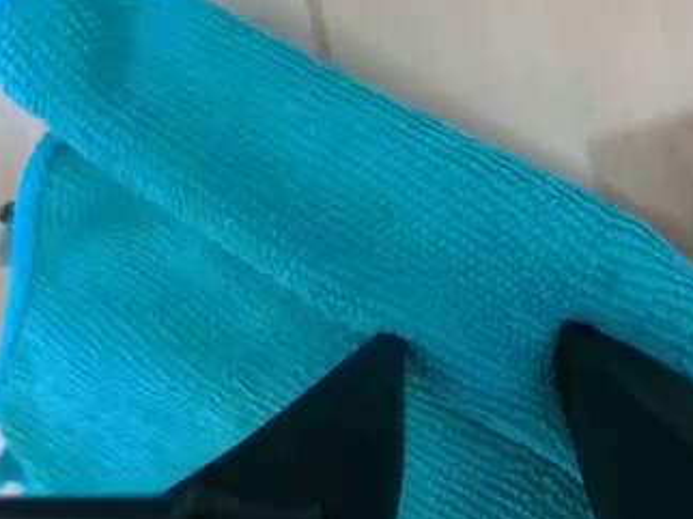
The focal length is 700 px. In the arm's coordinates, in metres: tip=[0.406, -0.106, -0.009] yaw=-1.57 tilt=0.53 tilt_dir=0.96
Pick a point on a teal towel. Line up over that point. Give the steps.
Teal towel: at (371, 253)
Spot straight below the gripper: (481, 359)
Offset right in the picture: about -0.013 m
Offset up in the picture: about 0.017 m
Picture right, in the arm's axes = (cos(yaw), sin(yaw)) = (cos(-1.57), sin(-1.57)) = (0.001, -1.000)
Picture up, in the arm's axes = (-sin(yaw), cos(yaw)) = (1.000, 0.001)
Move = offset right * picture right + offset up * picture up = -0.013 * (0.001, -1.000) + 0.017 * (1.000, 0.001) = (0.017, 0.013) m
Target = tip + move = (0.406, -0.106) + (0.017, 0.013) = (0.423, -0.093) m
Distance to move = sqrt(0.017^2 + 0.013^2) = 0.021 m
Lined up to begin with (within 0.02 m)? 0.021 >= 0.02, so no
